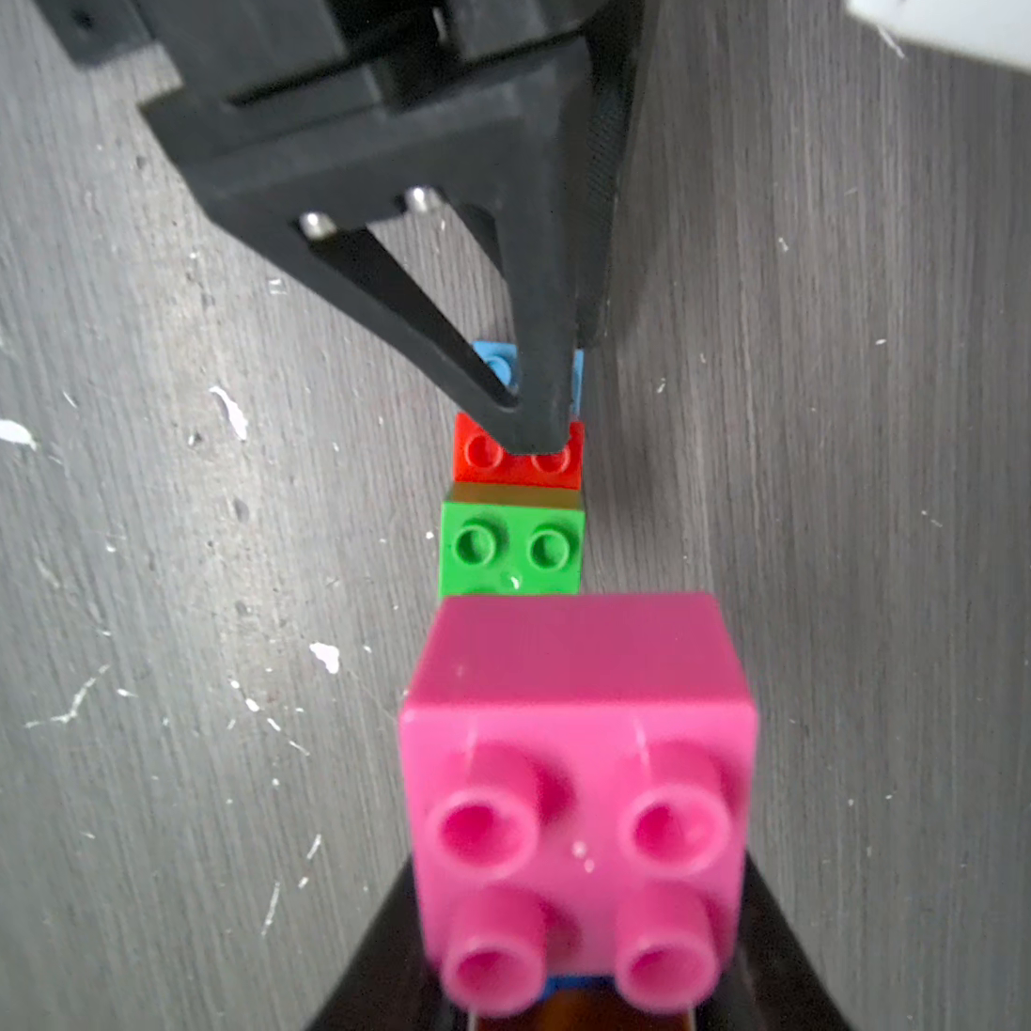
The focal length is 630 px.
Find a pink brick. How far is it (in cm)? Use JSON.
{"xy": [576, 723], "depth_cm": 5.6}
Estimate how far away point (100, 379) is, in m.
0.179
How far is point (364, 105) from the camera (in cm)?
8.7
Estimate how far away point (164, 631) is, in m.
0.193
